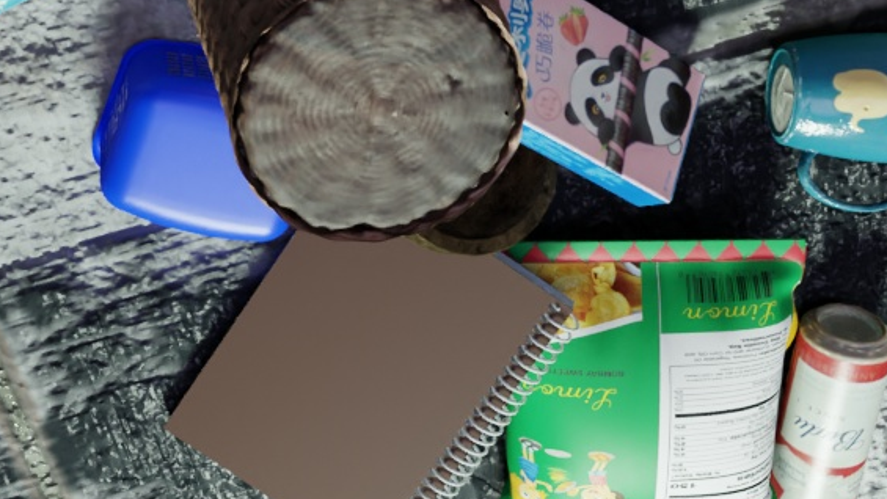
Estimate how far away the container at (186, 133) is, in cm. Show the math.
Edge pixels: (150, 39), (249, 242)
True span ≈ 12.5 cm
Span in pixels = √((249 − 150)² + (242 − 39)²) = 226 px
Focal length ≈ 1440 px
Distance = focal length × true span ÷ span in pixels = 1440 × 12.5 ÷ 226 = 79.6 cm
